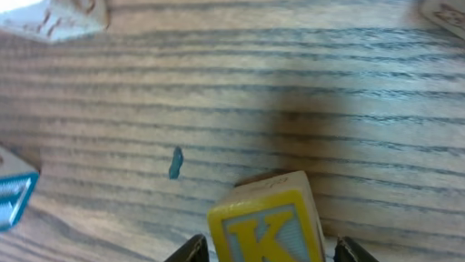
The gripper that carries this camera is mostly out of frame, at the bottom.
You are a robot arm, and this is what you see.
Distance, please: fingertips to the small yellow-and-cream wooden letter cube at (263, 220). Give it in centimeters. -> 1.5
